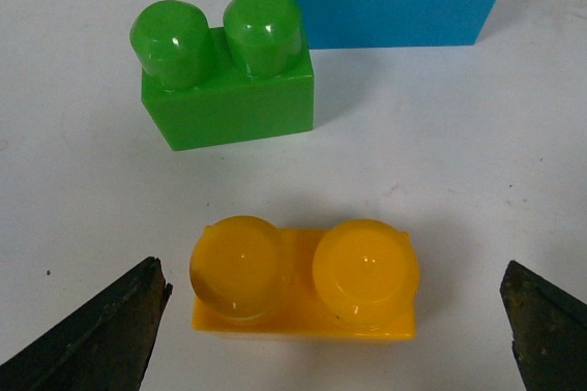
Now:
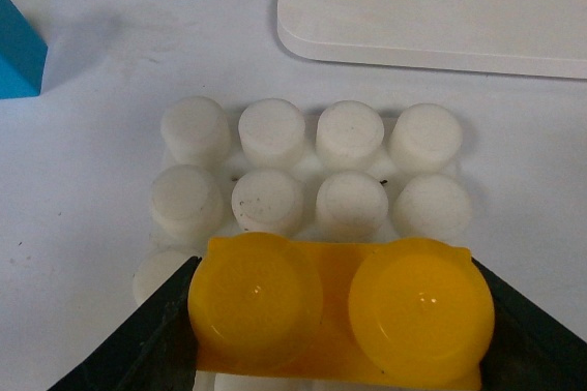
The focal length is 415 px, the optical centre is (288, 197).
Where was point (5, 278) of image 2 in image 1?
[508, 218]
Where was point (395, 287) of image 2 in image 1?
moved
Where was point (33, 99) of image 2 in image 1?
[471, 48]
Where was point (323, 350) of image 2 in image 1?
moved
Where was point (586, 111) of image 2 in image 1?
out of view
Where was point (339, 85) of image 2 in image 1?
out of view
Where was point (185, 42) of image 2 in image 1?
out of view
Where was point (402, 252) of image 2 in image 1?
moved
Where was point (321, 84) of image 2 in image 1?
out of view
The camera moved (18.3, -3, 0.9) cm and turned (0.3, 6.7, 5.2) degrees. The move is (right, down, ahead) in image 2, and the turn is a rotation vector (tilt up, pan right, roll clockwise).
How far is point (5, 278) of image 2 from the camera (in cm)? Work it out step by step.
Same point in image 1: (508, 218)
Lens distortion: small
Corrected for the turn = (508, 218) rotated by (-0.3, -6.7, -5.2) degrees = (450, 202)
Disparity in x = 450 - 5 = 445 px
Pixels from centre = 450 - 288 = 162 px
Depth = (focal length * move right - pixels from centre * move ahead) / disparity = (415 * 18.3 - 162 * 0.9) / 445 = (7594.5 - 145.8) / 445 = 7448.7 / 445 = 16.7 cm
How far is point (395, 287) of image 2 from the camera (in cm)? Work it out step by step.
Same point in image 1: it moved, so can't triangulate
Depth by eye ≈ 7.5 cm
